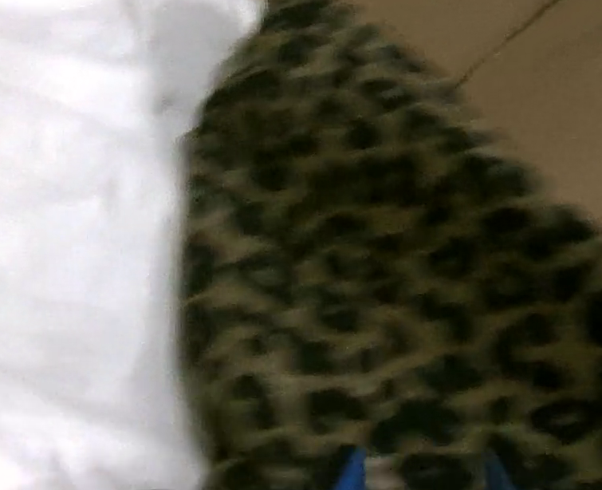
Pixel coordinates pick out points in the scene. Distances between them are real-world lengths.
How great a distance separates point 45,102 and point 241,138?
9.6 cm

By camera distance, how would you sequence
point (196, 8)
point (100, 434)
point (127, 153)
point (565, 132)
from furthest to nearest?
point (565, 132)
point (196, 8)
point (127, 153)
point (100, 434)

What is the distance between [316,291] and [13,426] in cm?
13.3

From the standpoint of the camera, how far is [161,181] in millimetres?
268

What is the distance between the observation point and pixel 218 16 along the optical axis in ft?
1.148

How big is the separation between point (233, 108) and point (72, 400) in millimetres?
154

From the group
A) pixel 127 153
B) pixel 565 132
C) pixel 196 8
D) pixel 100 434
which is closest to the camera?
pixel 100 434

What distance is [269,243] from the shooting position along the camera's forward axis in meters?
0.255

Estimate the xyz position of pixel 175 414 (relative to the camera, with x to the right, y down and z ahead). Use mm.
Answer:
(-49, 62, 216)

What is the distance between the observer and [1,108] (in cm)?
23.6

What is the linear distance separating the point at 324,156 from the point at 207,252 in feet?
0.219

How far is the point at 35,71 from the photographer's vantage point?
25.6 centimetres

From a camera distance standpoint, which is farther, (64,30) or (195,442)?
(64,30)

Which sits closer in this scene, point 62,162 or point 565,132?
point 62,162

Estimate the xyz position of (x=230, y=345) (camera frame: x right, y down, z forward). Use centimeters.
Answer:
(-2.8, 3.8, 22.7)

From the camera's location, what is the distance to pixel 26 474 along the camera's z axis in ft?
0.567

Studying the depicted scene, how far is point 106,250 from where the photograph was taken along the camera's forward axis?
0.236 metres

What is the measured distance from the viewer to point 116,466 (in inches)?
7.58

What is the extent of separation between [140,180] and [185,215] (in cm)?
2.7

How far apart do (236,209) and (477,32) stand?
27.9 centimetres

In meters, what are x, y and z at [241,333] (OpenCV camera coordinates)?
(-0.024, 0.034, 0.231)

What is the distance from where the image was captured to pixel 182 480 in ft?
0.672

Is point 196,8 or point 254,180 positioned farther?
point 196,8
